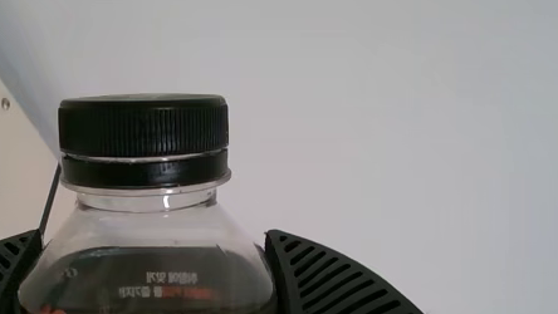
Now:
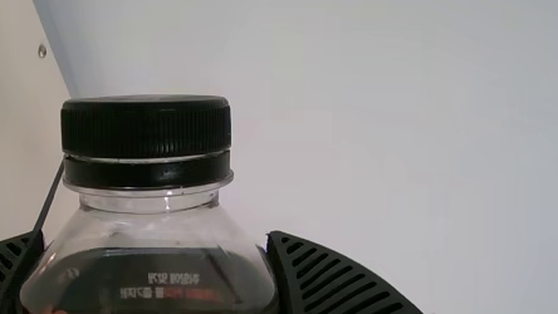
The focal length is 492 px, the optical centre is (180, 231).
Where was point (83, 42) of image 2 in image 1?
[43, 87]
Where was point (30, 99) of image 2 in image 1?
[1, 148]
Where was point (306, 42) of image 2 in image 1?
[240, 47]
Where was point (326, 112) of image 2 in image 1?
[278, 109]
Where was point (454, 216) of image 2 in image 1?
[432, 187]
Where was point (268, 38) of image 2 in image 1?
[205, 51]
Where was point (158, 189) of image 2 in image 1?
moved
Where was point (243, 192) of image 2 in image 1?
[223, 201]
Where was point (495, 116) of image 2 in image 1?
[439, 82]
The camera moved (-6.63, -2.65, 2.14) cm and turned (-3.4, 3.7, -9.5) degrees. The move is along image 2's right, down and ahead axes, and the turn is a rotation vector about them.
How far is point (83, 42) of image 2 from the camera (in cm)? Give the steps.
Match in image 1: (43, 87)
Lens distortion: small
Corrected for the turn = (43, 87) rotated by (3.4, -3.7, 9.5) degrees = (34, 27)
Shift in x = 34 - 83 = -49 px
Pixels from centre = 34 - 180 = -146 px
Depth = (focal length * move right - pixels from centre * move ahead) / shift = (492 * (-6.63) - (-146) * 2.14) / (-49) = (-3261.96 - (-312.44)) / (-49) = -2949.52 / (-49) = 60.2 cm
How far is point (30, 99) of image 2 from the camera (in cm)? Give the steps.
Match in image 1: (1, 148)
Lens distortion: small
Corrected for the turn = (1, 148) rotated by (3.4, -3.7, 9.5) degrees = (-19, 83)
Shift in x = -19 - 30 = -49 px
Pixels from centre = -19 - 180 = -199 px
Depth = (focal length * move right - pixels from centre * move ahead) / shift = (492 * (-6.63) - (-199) * 2.14) / (-49) = (-3261.96 - (-425.86)) / (-49) = -2836.1 / (-49) = 57.9 cm
